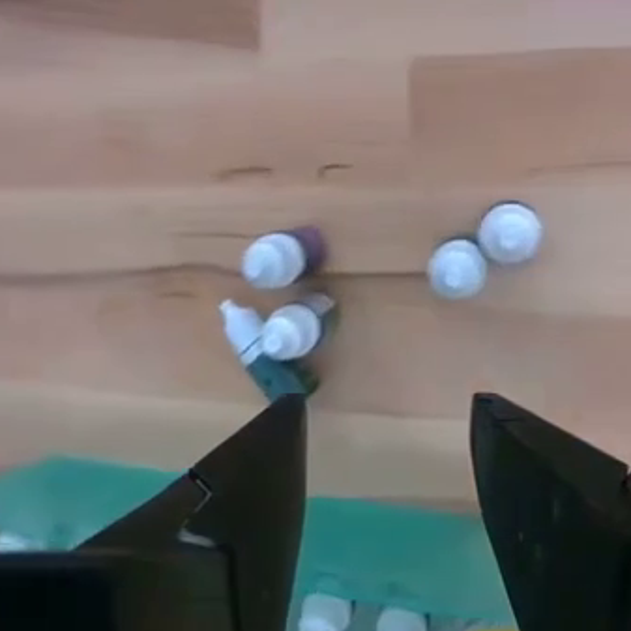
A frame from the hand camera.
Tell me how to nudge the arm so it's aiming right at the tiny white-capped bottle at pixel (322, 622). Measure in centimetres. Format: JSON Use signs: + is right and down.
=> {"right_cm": -1.8, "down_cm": 12.0}
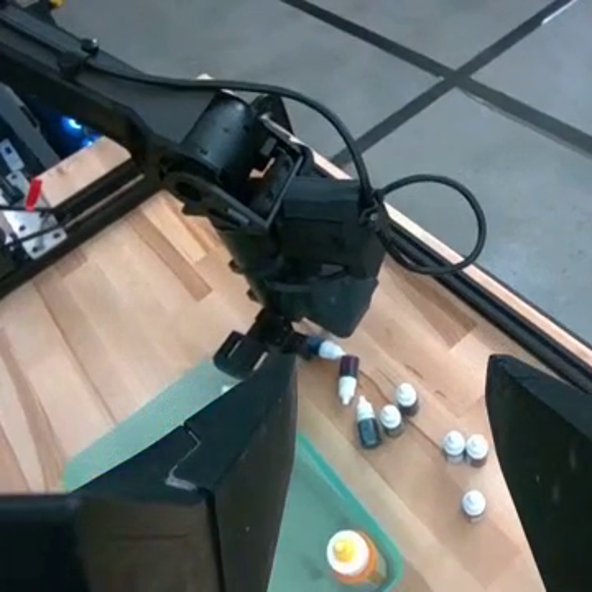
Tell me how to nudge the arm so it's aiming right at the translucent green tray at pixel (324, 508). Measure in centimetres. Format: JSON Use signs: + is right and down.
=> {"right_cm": -3.5, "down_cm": 28.9}
